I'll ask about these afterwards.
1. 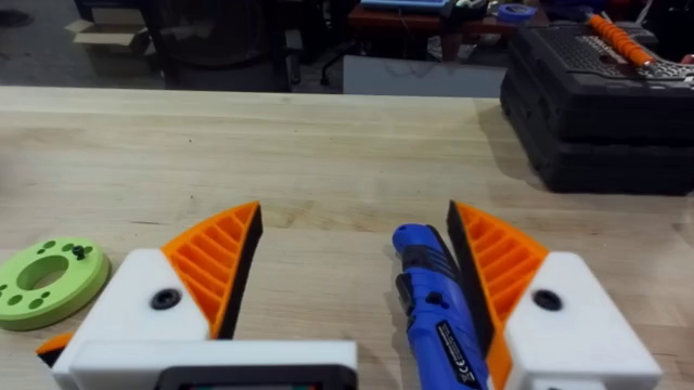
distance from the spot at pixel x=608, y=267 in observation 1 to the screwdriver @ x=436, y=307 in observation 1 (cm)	20
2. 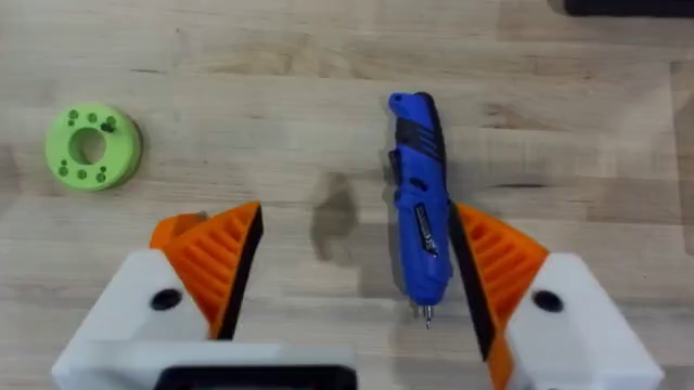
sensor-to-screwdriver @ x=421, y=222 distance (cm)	37
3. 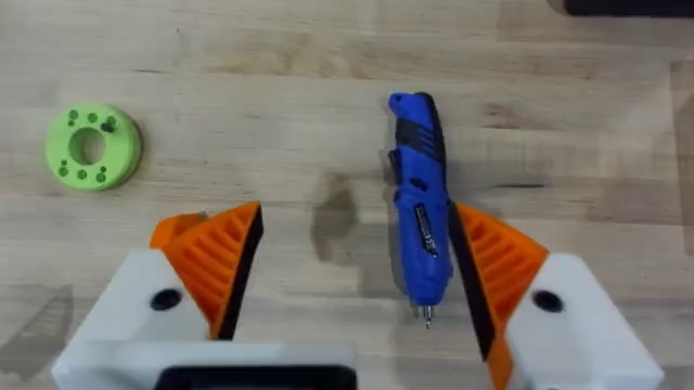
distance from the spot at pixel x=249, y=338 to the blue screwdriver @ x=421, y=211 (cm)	22
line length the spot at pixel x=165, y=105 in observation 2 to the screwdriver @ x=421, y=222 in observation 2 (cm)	29
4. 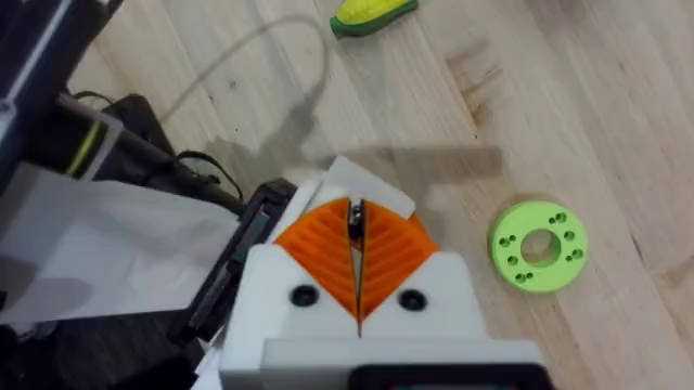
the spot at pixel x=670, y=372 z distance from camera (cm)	40
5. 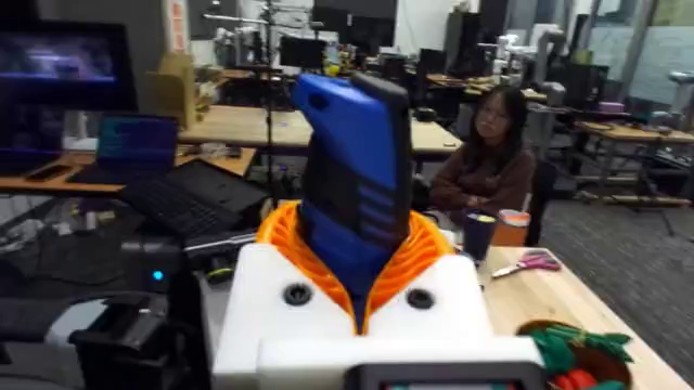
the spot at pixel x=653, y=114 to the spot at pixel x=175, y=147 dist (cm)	421
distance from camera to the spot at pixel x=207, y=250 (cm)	28
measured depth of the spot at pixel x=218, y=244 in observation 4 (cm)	21
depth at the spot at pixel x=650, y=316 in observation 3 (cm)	41
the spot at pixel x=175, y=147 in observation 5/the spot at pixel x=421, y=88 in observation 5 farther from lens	spot at pixel x=421, y=88 in observation 5
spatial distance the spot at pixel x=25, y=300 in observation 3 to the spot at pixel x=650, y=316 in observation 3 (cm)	65
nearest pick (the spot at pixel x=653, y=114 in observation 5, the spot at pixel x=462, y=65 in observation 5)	spot at pixel x=653, y=114 in observation 5
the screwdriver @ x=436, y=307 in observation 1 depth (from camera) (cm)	29
